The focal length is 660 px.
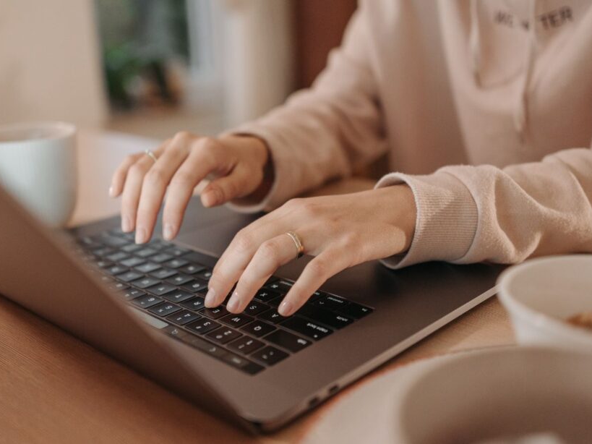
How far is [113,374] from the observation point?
44 centimetres

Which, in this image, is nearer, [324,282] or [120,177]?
[324,282]

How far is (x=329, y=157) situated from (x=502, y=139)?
284mm

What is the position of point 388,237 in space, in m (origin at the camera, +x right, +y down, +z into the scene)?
(0.08, 0.01, 0.56)

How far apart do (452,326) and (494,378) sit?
20cm

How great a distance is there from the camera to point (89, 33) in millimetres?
2458

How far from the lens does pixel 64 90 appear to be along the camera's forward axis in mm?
2407

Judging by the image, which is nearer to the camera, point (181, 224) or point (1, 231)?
point (1, 231)

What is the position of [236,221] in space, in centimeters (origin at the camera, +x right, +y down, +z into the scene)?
(-7, 0, 77)

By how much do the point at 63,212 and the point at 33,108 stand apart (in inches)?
67.5

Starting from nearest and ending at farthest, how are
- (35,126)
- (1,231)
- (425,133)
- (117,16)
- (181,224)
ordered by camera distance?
(1,231), (181,224), (35,126), (425,133), (117,16)

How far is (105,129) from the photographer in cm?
266

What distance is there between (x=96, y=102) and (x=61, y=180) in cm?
188

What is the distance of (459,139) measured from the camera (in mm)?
1136

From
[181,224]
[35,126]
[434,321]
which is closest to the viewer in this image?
[434,321]

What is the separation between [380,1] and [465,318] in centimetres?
73

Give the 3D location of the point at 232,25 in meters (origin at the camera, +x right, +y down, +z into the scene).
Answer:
(-0.28, -0.88, 2.94)

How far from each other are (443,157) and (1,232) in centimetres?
91

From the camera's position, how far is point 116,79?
2802 mm

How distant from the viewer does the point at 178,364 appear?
35 centimetres

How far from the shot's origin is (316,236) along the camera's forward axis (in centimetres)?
56

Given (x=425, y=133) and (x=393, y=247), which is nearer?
(x=393, y=247)

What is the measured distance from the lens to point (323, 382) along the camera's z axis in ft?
1.31
